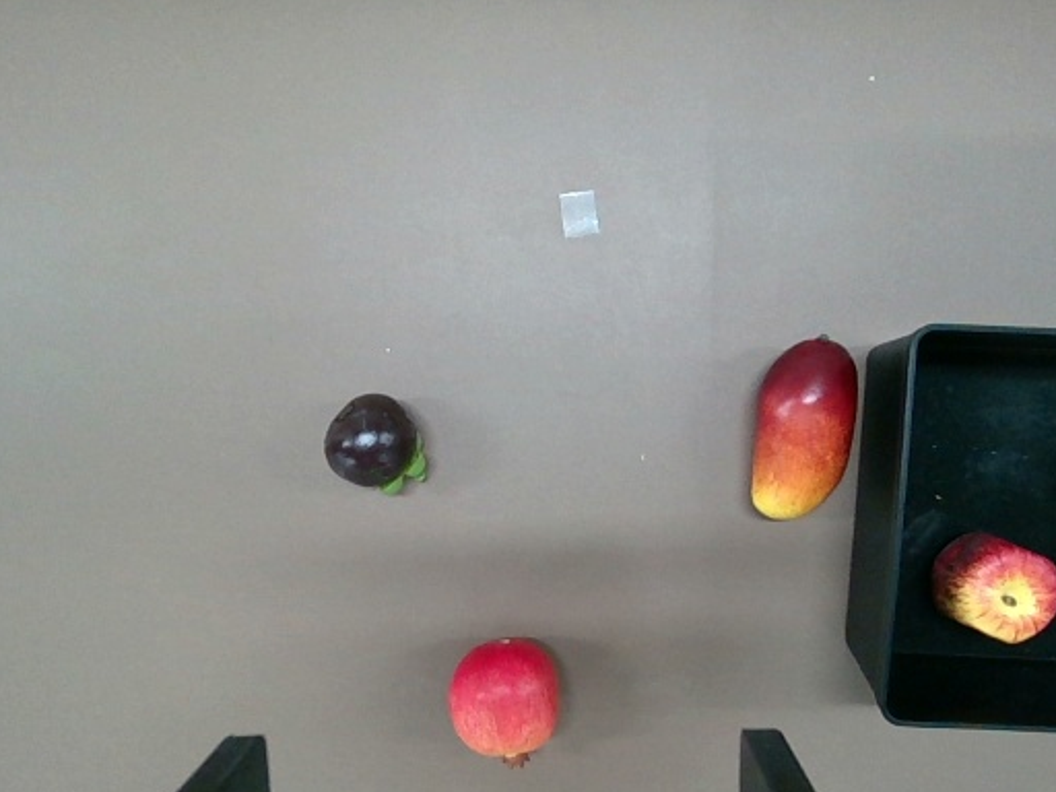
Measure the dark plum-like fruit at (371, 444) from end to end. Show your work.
True size ≈ 7.1 cm
Edges: (350, 401), (396, 491)
Size in the image = √((396 − 350)² + (491 − 401)²) = 101 px
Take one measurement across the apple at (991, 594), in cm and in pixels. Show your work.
True size ≈ 5.9 cm
Edges: (976, 630), (1014, 546)
Size in the image = √((1014 − 976)² + (630 − 546)²) = 92 px
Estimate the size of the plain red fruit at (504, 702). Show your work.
True size ≈ 7.9 cm
Edges: (504, 640), (504, 762)
Size in the image = 762 − 640 = 122 px
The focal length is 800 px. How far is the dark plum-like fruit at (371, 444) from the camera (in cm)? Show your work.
Depth = focal length × true size / size in the image = 800 × 7.1 / 101 = 56.2 cm
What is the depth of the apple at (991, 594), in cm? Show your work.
Depth = focal length × true size / size in the image = 800 × 5.9 / 92 = 51.3 cm
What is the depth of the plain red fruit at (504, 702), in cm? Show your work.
Depth = focal length × true size / size in the image = 800 × 7.9 / 122 = 51.8 cm
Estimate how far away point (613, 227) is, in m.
0.547
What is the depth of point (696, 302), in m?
0.551
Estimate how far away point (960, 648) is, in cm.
57.2
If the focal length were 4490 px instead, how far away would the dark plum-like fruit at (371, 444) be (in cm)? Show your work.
Depth = focal length × true size / size in the image = 4490 × 7.1 / 101 = 315.6 cm
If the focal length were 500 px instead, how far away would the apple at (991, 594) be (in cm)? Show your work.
Depth = focal length × true size / size in the image = 500 × 5.9 / 92 = 32.1 cm
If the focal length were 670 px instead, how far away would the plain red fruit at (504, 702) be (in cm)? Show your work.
Depth = focal length × true size / size in the image = 670 × 7.9 / 122 = 43.4 cm
